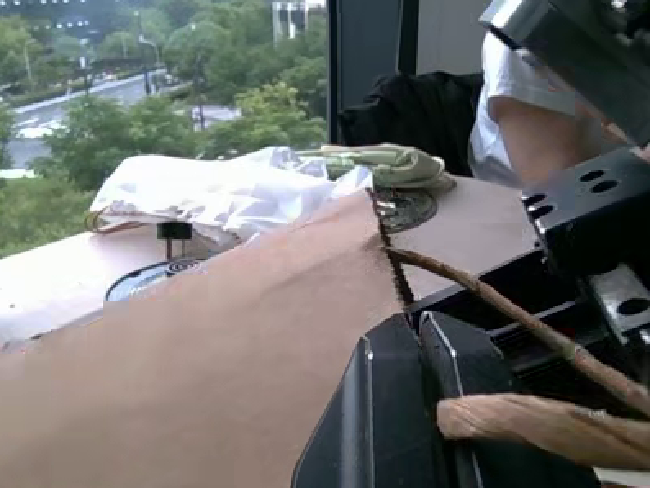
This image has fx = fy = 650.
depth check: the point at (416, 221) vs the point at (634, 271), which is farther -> The point at (416, 221).
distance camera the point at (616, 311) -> 12.1cm.
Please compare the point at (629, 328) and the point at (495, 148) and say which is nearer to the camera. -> The point at (629, 328).
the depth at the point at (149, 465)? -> 12.5cm.
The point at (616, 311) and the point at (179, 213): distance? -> 53.3cm.
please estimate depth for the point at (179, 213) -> 61.8cm.
